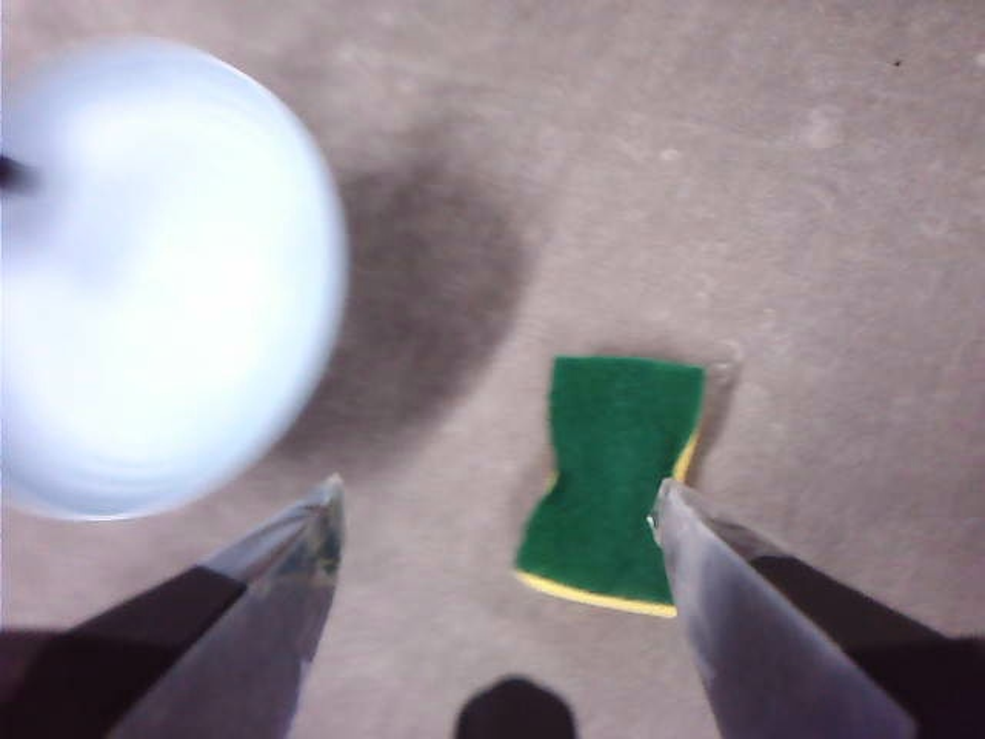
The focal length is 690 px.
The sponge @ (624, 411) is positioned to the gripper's right.
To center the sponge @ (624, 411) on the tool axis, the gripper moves 52 mm to the right and 53 mm down.
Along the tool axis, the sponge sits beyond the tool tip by 154 mm.
